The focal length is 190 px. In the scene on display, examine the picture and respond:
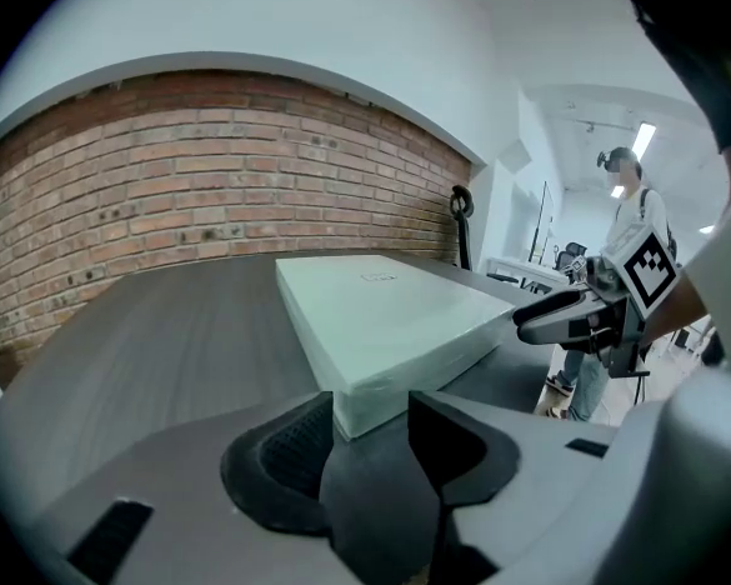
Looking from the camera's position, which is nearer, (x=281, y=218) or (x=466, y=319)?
(x=466, y=319)

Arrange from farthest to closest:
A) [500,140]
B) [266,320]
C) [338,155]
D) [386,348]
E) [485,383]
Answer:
[500,140] > [338,155] > [266,320] > [485,383] > [386,348]

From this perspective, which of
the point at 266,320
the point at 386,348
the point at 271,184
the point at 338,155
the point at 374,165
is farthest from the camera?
the point at 374,165

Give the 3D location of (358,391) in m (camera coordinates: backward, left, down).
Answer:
(-0.105, 0.005, 0.060)

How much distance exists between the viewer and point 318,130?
1.958ft

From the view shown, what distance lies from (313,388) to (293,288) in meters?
0.104

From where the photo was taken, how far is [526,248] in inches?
82.23

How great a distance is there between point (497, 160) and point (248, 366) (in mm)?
1667

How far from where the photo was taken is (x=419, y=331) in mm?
141

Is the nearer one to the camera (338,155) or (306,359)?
(306,359)

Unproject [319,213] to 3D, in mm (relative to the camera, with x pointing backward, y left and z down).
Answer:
(-727, 189, -323)

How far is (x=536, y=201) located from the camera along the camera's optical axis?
1.876m

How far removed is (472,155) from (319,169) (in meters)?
1.005

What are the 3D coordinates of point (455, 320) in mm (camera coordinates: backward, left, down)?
(-157, -80, 25)

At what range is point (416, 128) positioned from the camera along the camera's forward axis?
808 millimetres

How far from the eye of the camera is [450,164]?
102.6 centimetres

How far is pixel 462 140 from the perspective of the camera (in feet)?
2.730

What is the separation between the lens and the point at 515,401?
0.133 meters

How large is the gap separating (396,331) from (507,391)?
13.6cm

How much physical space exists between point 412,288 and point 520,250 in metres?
2.627

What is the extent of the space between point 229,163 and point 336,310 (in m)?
0.707

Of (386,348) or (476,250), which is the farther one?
(476,250)

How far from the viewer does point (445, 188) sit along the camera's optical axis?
1073mm
